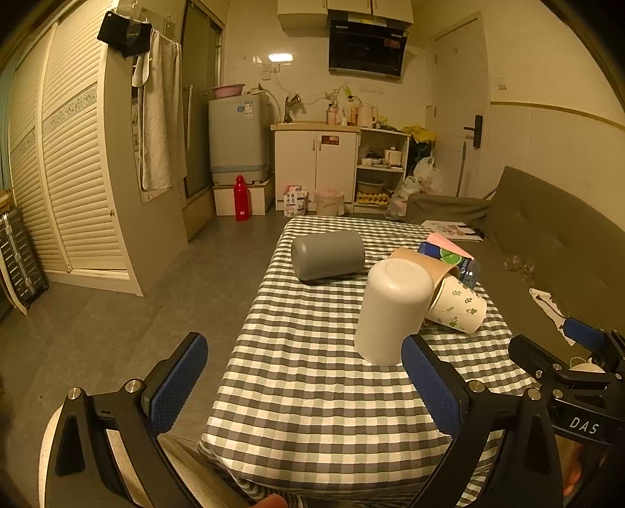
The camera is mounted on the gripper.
Depth comparison of the grey cup @ [328, 254] and the checked tablecloth @ [313, 391]: the farther is the grey cup.
Looking at the white cup @ [393, 309] and the spot at [134, 181], the one further back is the spot at [134, 181].
Seen from the camera, the spot at [475, 207] lies at a depth of 44 inches.
The spot at [415, 150] is at a depth of 75 inches.
The distance from the camera to the spot at [325, 131] is 71 inches.
